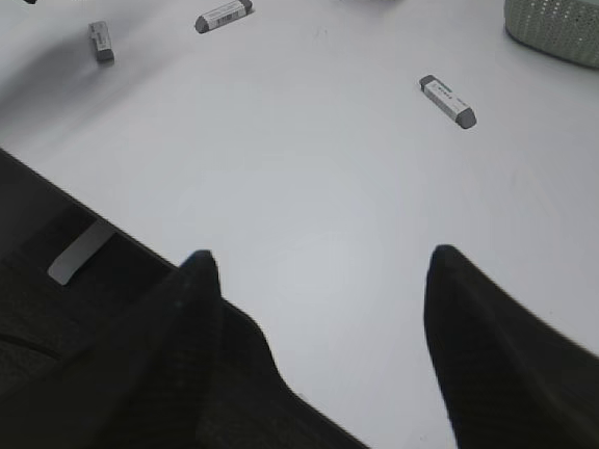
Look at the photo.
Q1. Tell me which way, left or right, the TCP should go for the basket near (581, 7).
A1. right

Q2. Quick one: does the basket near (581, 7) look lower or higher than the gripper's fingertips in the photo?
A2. higher

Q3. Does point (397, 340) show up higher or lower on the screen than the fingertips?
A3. lower

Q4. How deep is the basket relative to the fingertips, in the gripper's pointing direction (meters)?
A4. 0.359

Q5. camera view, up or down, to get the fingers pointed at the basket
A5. up

